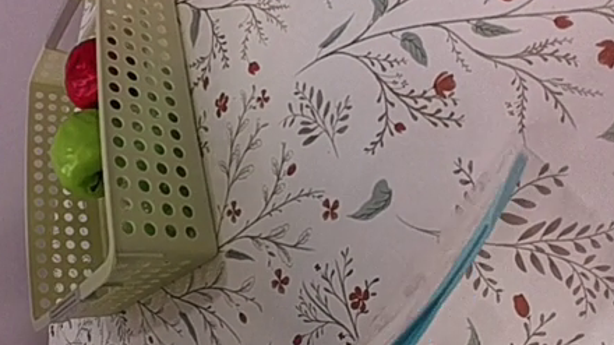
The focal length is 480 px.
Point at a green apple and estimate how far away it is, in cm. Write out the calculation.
Location: (77, 138)
Opposite edges: (73, 115), (79, 196)
Apparent span = √((79 − 73)² + (196 − 115)²) = 81 px
Actual span ≈ 6.9 cm
Depth = focal length × actual span / apparent span = 480 × 6.9 / 81 = 40.9 cm
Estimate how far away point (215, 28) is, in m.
0.351
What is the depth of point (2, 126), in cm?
63.4
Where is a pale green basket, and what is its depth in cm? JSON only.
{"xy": [161, 192], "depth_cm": 30.5}
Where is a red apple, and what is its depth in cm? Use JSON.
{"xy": [80, 71], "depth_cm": 40.3}
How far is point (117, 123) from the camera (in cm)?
30.8
